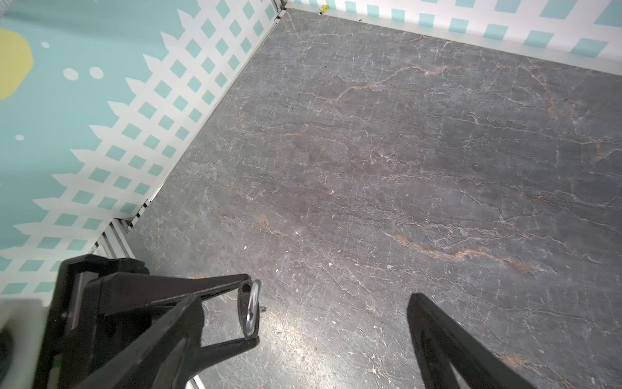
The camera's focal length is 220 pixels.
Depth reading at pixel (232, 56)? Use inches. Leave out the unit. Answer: 24.4
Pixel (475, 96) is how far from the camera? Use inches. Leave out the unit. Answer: 13.7
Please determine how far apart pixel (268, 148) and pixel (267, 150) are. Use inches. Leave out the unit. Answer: 0.2
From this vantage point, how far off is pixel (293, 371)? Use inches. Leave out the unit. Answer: 12.7
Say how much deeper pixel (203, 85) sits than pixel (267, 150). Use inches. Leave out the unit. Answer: 5.2
